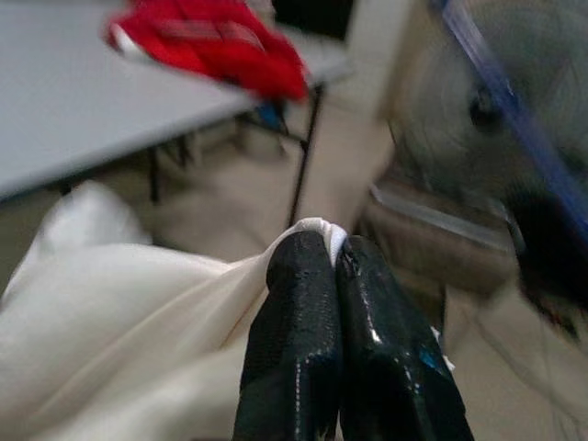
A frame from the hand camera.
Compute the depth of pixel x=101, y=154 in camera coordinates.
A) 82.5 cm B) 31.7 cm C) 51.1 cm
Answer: B)
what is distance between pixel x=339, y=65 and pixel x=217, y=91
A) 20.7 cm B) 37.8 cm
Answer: B)
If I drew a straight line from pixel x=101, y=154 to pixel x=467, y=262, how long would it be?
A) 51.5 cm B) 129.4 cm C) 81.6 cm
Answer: C)
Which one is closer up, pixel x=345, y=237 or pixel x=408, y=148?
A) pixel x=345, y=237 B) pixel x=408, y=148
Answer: A)
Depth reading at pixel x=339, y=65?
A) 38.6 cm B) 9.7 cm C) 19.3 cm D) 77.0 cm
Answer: D)
